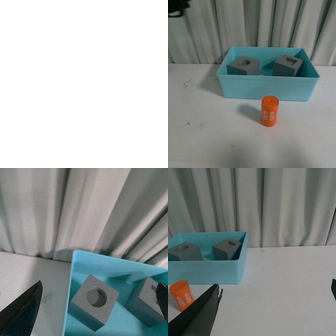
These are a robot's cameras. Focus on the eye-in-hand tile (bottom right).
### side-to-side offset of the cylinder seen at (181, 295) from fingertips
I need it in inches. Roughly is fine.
Approximately 8 in to the left.

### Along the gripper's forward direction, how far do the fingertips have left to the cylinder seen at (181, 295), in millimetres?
About 178 mm along the axis.

